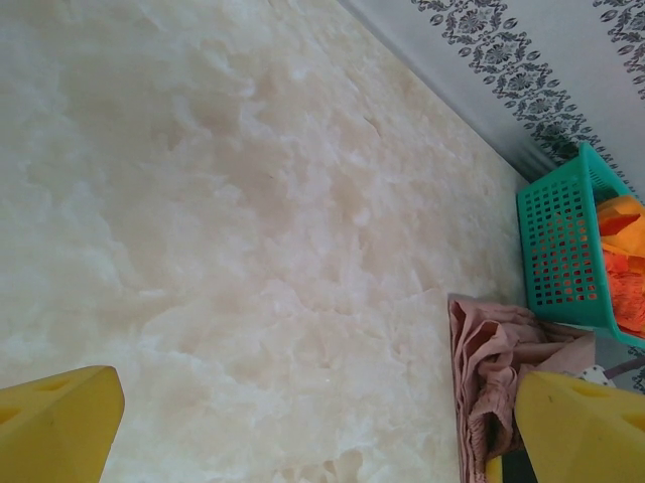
How much extra distance from the camera does the spot at <425, 128> have compared with the spot at <17, 244>, in cm? Round it. Tell me briefly.
=> Close to 27 centimeters.
Between the spot at <344, 225> and the spot at <391, 218>, what's the distance, in cm? Round it. Tell me briefly.
=> Around 7 centimeters, point to point.
How far off is the spot at <425, 128> from the spot at <281, 231>, in cm? Round it. Tell me briefly.
=> Around 26 centimeters, point to point.
Please compute the straight-line distance between the spot at <16, 85> and the spot at <75, 457>. (Unit: cm) Round it. Tell me briefly.
=> Roughly 21 centimeters in a straight line.
How far away from the viewer does the spot at <75, 457> sit, in cm? Round it. Tell me briefly.
=> Depth: 8 centimeters.
